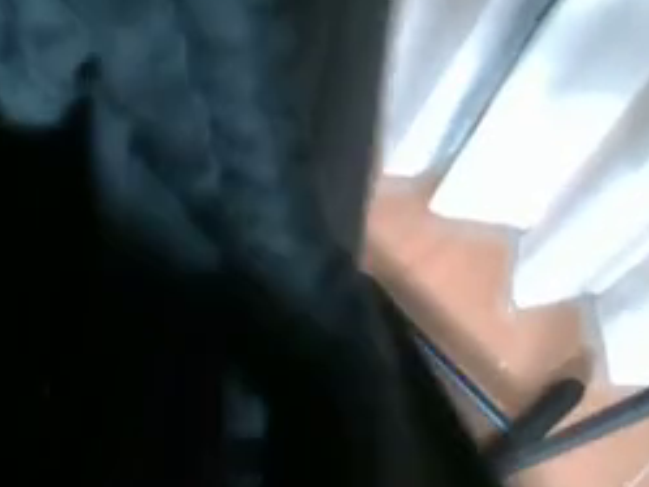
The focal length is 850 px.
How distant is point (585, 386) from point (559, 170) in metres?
0.306

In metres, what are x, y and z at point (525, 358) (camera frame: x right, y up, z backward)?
(0.278, -0.163, -1.225)

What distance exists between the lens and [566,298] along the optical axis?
4.023ft

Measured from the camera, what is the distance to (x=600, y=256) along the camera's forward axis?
1.093 meters

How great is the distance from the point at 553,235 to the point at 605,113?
178mm

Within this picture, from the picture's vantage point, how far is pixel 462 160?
1120 mm

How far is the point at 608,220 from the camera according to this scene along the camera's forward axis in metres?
0.999

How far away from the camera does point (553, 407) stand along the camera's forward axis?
116.9 cm

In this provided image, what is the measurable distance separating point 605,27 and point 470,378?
1.689 ft

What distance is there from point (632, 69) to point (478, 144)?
21.2cm

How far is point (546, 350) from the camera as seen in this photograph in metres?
1.233

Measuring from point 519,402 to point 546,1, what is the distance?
55.2cm

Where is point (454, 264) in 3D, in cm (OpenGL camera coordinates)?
(18.5, -3.3, -126.7)

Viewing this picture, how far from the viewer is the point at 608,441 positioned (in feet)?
3.916

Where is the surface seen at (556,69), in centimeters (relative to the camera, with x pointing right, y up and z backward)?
(23.5, 17.8, -93.0)

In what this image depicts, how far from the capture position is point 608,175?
38.40 inches

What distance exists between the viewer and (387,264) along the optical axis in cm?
124.9
